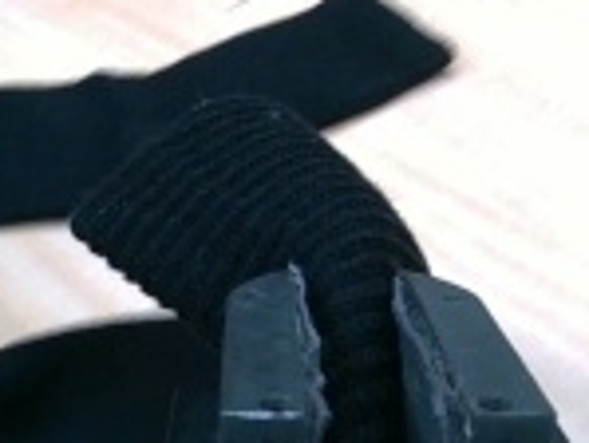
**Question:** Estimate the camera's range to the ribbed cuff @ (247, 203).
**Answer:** The estimated depth of the ribbed cuff @ (247, 203) from the camera is 0.140 meters.

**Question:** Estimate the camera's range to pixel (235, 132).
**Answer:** The estimated depth of pixel (235, 132) from the camera is 0.151 meters.

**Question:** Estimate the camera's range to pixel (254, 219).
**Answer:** The estimated depth of pixel (254, 219) from the camera is 0.137 meters.

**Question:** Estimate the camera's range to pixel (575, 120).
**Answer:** The estimated depth of pixel (575, 120) from the camera is 0.285 meters.

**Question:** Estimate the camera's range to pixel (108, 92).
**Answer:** The estimated depth of pixel (108, 92) from the camera is 0.344 meters.

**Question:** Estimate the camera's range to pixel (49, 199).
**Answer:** The estimated depth of pixel (49, 199) from the camera is 0.301 meters.

